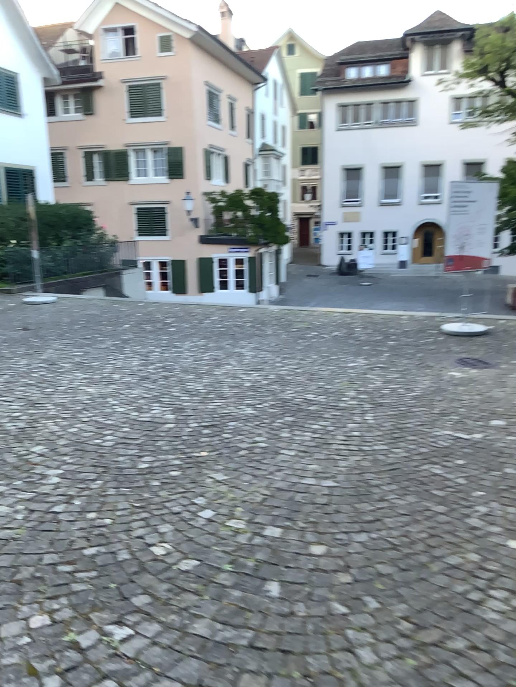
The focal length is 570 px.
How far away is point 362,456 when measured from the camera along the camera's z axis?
3594mm

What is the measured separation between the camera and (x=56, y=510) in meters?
2.77

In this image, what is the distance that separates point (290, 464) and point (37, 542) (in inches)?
59.3

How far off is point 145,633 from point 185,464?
5.02 ft

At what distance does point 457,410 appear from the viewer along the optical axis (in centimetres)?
466

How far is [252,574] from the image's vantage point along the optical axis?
2.25 metres

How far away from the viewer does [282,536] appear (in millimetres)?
2551

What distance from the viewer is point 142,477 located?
10.5 ft

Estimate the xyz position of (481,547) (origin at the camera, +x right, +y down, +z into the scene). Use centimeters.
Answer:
(98, 92, 248)

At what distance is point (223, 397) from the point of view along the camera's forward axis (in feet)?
16.2

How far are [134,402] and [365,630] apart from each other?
3.19m

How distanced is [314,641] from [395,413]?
2.88 metres

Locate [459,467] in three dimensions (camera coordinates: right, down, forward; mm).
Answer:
(1226, 794, 3445)

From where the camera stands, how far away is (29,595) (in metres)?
2.09

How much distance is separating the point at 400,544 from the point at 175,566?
978 mm

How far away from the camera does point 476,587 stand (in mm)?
2176

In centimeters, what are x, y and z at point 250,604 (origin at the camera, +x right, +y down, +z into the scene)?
(-3, 97, 206)
